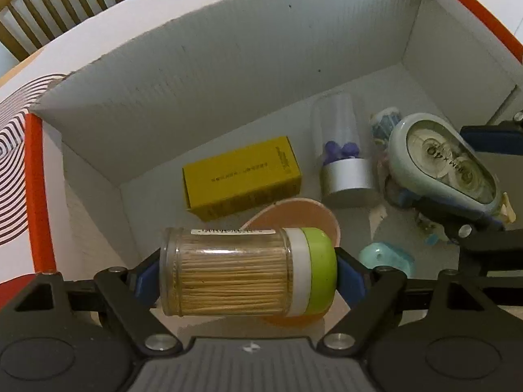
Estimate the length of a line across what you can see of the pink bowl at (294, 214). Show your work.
True span ≈ 4.6 cm
Edge pixels: (261, 210), (339, 226)
Apparent span = √((339 − 261)² + (226 − 210)²) = 80 px
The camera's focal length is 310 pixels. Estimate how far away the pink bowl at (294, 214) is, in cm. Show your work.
Distance = focal length × true span ÷ apparent span = 310 × 4.6 ÷ 80 = 17.8 cm
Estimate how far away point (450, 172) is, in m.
0.144
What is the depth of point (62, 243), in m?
0.115
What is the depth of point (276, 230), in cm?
13.8
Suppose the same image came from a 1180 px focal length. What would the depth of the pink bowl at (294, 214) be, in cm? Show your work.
Distance = focal length × true span ÷ apparent span = 1180 × 4.6 ÷ 80 = 67.8 cm
